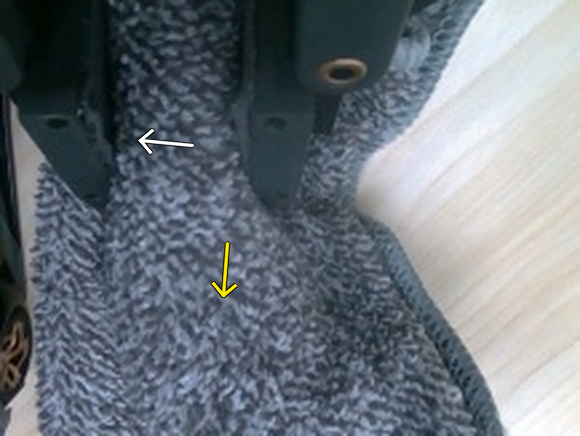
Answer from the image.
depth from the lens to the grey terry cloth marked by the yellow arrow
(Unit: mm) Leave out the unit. 82
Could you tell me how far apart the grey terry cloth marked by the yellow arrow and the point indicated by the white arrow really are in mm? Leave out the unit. 24
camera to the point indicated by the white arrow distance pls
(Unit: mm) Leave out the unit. 76
